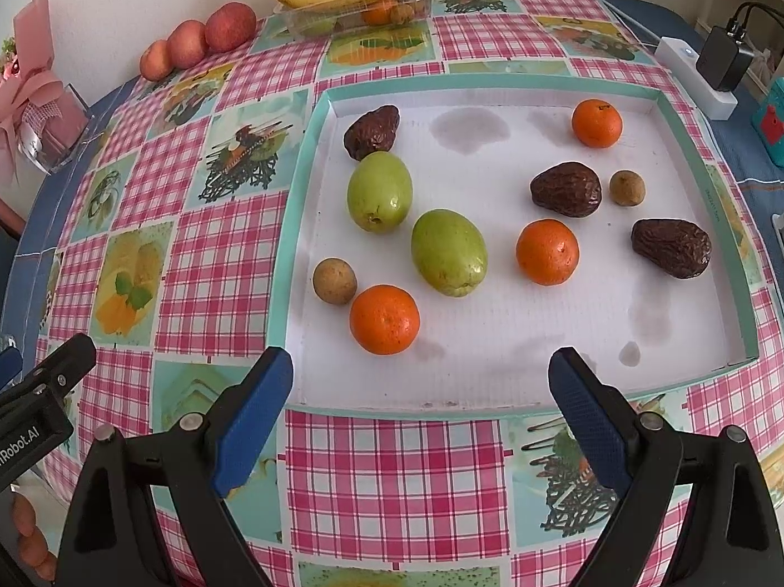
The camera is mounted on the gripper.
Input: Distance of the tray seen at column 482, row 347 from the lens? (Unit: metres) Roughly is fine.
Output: 0.18
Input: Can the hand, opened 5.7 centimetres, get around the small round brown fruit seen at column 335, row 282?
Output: Yep.
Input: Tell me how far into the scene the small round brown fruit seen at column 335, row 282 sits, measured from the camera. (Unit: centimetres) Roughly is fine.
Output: 18
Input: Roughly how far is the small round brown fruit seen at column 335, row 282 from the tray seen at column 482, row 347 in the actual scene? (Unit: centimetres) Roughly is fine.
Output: 9
